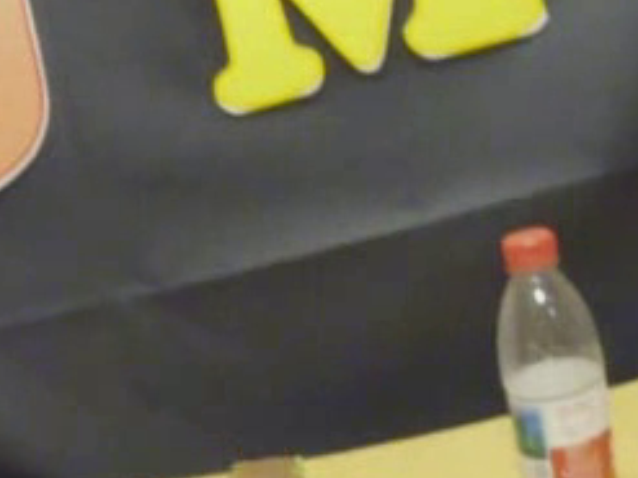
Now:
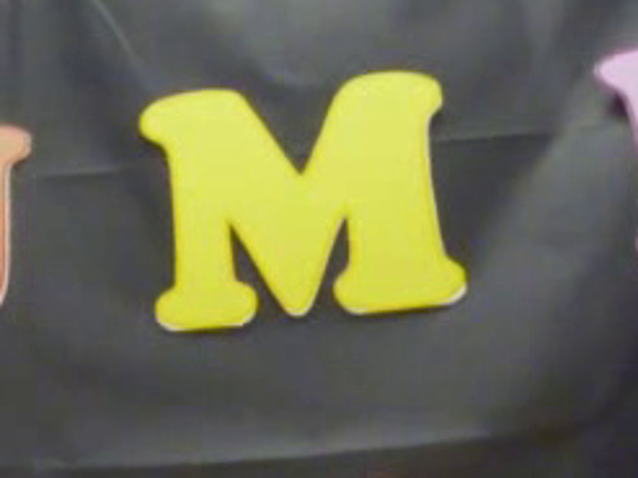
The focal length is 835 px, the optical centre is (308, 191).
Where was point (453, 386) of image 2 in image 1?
[556, 122]
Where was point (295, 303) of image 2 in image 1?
[366, 58]
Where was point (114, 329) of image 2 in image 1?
[175, 126]
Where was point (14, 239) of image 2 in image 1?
[45, 52]
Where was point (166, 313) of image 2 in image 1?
[227, 96]
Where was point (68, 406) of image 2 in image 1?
[148, 222]
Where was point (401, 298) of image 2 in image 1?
[480, 34]
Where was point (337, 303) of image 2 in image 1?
[411, 50]
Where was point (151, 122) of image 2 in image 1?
out of view
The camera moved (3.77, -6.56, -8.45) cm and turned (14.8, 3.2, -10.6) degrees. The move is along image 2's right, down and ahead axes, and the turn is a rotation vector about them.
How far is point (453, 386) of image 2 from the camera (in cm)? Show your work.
Same point in image 1: (556, 122)
Lens distortion: too large to triangulate
Depth ≈ 91.0 cm
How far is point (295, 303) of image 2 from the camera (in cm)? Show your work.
Same point in image 1: (366, 58)
Lens distortion: too large to triangulate
Depth ≈ 93.9 cm
